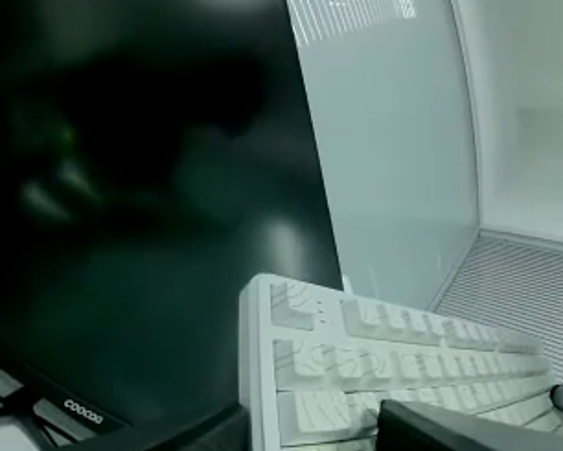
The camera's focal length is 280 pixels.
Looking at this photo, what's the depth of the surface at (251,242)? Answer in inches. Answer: Around 12.1 in
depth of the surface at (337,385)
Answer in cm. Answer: Around 9.1 cm
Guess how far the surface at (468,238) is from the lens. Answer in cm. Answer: Around 119.7 cm
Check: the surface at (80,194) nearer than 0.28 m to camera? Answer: Yes
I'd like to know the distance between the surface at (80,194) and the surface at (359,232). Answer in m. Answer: Around 0.624 m
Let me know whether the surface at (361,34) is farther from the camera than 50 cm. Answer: Yes
